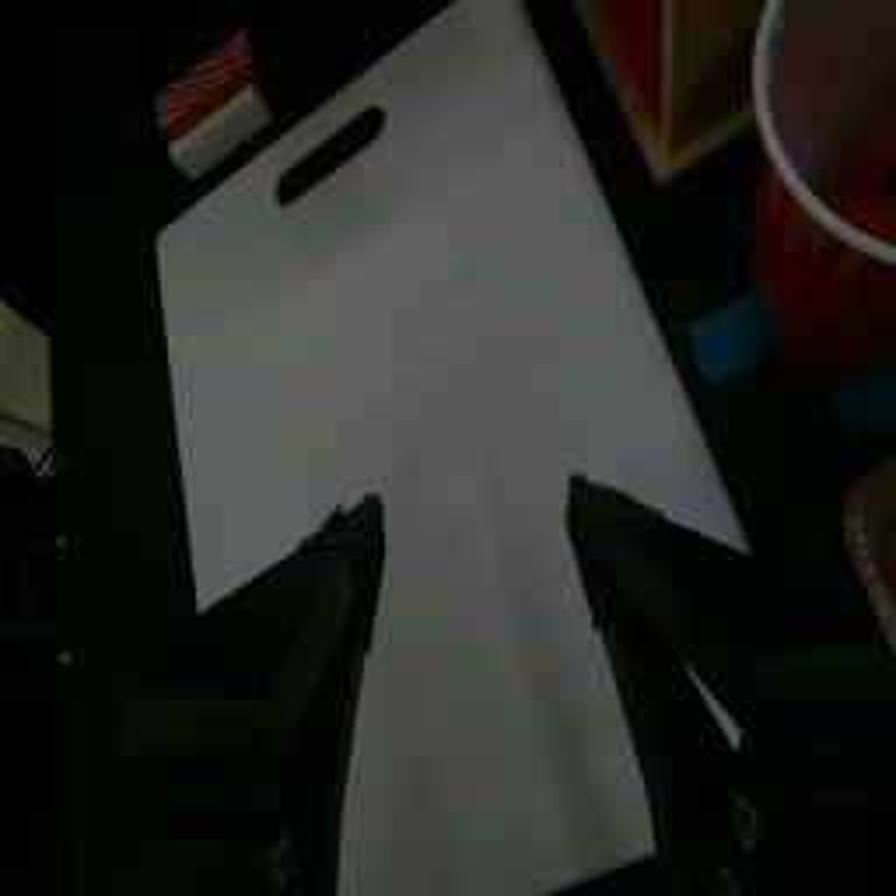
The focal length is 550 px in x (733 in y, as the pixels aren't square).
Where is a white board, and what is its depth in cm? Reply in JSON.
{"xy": [407, 334], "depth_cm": 30.7}
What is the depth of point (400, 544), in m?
0.277
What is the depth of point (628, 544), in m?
0.108
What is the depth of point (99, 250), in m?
0.433
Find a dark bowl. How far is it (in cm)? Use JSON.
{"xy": [866, 530], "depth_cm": 20.9}
